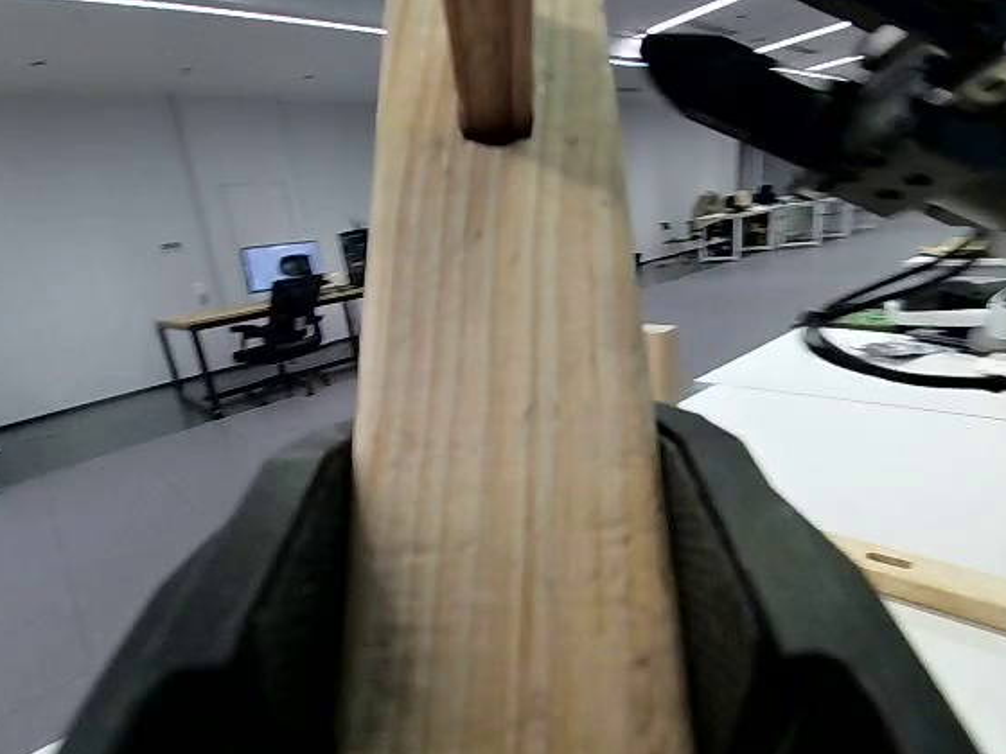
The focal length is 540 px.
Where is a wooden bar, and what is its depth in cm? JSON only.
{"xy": [514, 663], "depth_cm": 6.6}
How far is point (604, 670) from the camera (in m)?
0.07
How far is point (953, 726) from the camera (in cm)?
4.3
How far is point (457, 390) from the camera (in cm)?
7.8
